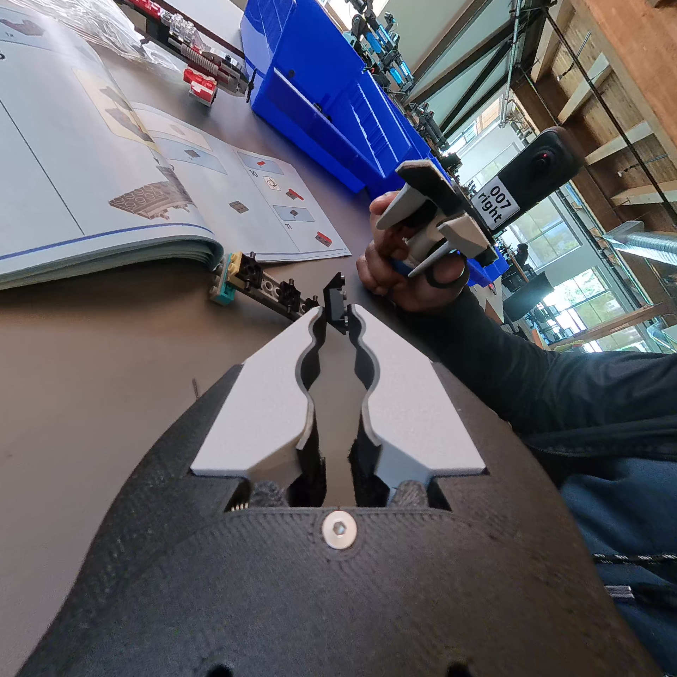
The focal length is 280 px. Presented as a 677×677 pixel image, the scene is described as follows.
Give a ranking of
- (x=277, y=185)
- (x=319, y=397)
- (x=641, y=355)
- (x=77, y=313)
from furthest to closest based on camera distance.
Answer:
1. (x=641, y=355)
2. (x=277, y=185)
3. (x=319, y=397)
4. (x=77, y=313)

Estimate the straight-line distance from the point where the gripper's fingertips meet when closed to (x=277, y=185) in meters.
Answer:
0.206

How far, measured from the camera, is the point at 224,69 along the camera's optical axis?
253mm

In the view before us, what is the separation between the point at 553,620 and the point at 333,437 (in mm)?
151

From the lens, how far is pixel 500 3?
13.731 feet

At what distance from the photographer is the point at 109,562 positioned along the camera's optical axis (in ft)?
0.163

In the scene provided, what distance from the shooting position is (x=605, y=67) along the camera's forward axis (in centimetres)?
395.7

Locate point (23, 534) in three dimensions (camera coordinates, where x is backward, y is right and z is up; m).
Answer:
(-0.084, -0.093, -0.058)

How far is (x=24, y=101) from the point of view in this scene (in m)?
0.116

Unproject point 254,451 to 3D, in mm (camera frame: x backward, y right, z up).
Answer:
(-68, -20, -27)

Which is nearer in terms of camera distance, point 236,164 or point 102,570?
point 102,570

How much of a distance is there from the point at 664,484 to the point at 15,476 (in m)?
0.397

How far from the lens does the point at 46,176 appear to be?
112mm

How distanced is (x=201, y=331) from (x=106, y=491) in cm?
8.0

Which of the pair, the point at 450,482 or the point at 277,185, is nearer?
the point at 450,482

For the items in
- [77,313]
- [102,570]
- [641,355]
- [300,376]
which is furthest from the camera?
[641,355]

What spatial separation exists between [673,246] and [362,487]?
6.271 meters

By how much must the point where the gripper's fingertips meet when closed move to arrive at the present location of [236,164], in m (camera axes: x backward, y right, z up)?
(-0.099, -0.090, 0.138)

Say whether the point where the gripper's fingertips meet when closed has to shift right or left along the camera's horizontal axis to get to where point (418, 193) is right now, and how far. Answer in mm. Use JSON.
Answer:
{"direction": "right", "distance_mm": 59}

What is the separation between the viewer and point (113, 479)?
103 millimetres

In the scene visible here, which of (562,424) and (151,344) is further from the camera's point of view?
(562,424)

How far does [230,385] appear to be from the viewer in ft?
0.283

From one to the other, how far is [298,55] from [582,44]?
255.38 inches

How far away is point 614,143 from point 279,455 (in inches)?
284.67

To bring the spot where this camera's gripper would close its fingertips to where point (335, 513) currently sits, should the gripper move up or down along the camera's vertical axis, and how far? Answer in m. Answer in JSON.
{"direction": "down", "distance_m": 0.049}

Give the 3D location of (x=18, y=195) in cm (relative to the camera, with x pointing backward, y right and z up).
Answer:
(-10.6, -12.0, 5.4)

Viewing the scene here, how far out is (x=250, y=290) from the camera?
0.171 m
